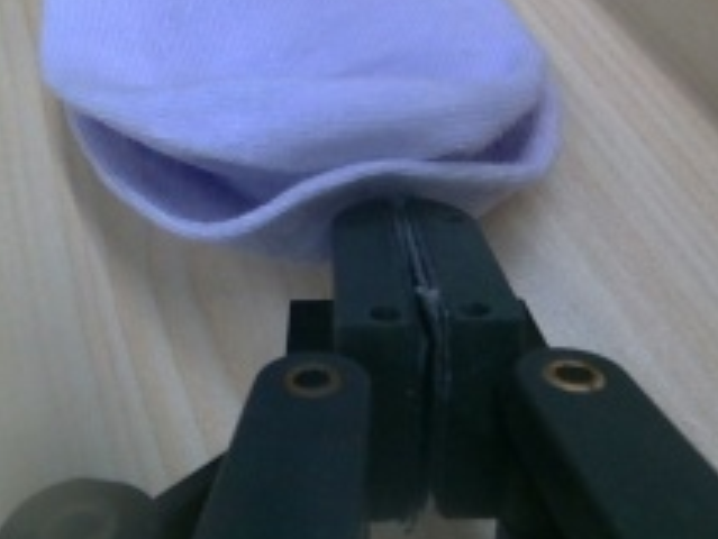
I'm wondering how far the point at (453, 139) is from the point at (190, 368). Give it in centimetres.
Somewhere around 5.2 centimetres.

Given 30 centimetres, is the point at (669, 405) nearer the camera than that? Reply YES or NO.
YES.

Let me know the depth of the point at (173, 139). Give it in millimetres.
The point at (173, 139) sits about 93 millimetres away.

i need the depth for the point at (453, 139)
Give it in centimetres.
The depth is 9.4 centimetres.

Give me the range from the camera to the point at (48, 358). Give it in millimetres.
113 millimetres or so.

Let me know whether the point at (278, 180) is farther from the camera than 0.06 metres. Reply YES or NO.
YES.

